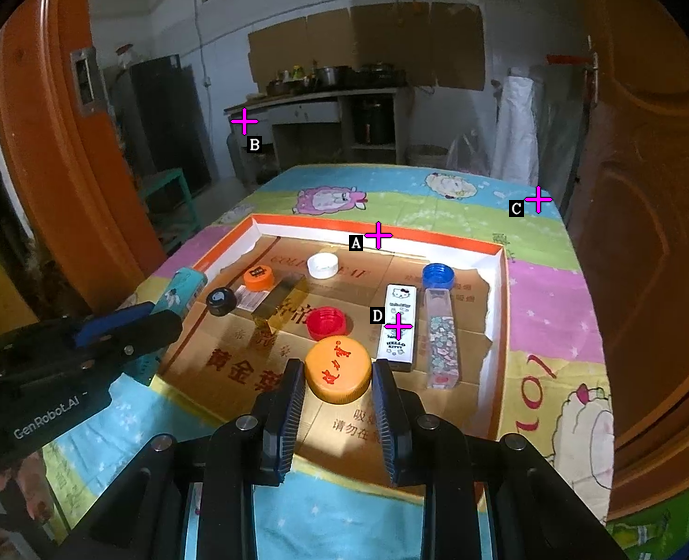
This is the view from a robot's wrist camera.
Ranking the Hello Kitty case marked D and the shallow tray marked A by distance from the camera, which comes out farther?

shallow tray

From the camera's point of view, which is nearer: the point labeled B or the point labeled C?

point labeled C

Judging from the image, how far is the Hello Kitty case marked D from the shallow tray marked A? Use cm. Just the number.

12.0

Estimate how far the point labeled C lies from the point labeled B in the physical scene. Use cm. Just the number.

190.9

